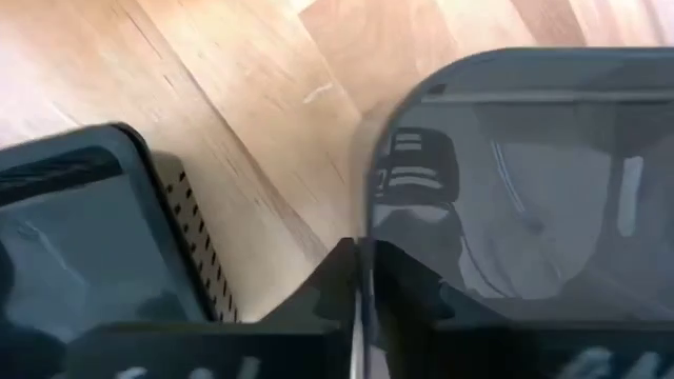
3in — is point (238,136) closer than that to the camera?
No
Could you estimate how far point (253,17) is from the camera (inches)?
About 5.8in
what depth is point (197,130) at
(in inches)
About 6.2in
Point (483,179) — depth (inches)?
About 5.5in
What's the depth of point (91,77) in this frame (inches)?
About 5.9in
